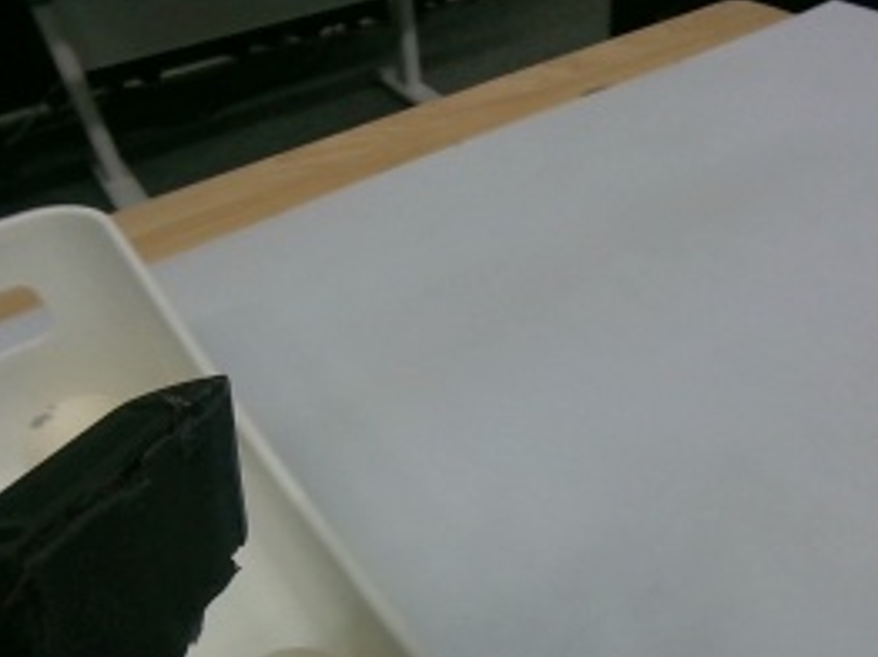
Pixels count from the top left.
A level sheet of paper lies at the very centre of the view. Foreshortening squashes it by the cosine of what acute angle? Approximately 49°
